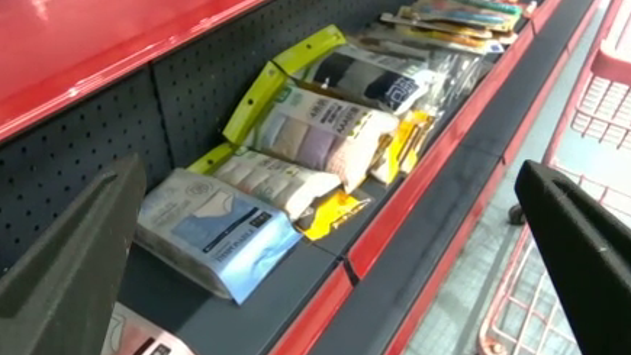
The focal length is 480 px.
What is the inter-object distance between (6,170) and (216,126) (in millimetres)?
311

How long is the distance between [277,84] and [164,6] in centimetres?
55.5

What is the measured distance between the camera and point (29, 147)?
491 millimetres

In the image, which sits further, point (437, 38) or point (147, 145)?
point (437, 38)

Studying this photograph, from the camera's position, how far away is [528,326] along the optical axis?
103.8 centimetres

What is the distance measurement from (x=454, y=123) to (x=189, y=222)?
0.46 m

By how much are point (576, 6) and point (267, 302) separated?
1.88 m

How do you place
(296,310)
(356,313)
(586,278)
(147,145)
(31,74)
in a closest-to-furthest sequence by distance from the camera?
(586,278), (31,74), (296,310), (147,145), (356,313)

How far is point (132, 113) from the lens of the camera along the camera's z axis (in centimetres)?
59.4

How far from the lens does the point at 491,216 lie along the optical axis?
4.175ft

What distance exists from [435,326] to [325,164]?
0.60 metres

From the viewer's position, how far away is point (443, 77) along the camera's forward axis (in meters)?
0.72

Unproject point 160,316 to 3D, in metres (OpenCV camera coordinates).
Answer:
(-0.167, 0.150, 0.492)

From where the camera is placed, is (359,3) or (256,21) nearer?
(256,21)

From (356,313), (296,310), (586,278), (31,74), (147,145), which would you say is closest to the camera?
(586,278)

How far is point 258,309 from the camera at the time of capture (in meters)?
0.50

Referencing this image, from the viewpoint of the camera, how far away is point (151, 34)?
17.3cm

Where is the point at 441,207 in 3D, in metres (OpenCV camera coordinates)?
(0.289, 0.073, 1.098)

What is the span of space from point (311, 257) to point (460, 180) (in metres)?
0.71

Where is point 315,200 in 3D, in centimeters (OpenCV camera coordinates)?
(-0.1, 3.1, 59.9)

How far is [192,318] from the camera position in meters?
0.49

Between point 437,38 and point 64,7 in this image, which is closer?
point 64,7

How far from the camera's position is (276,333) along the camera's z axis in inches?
19.13
